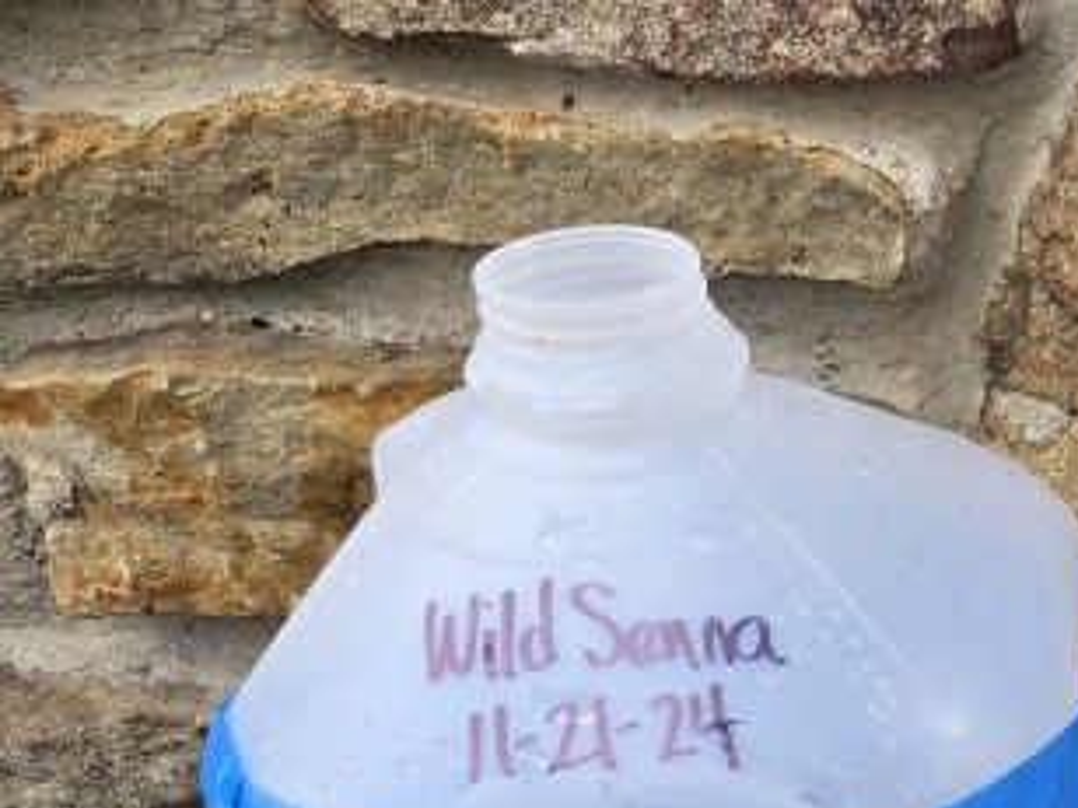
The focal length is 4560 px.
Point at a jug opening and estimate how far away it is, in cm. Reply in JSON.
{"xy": [589, 285], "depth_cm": 80.2}
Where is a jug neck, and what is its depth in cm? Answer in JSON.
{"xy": [600, 337], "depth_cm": 78.2}
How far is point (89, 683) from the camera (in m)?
0.96
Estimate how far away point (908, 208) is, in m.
0.88
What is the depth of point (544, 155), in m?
0.88
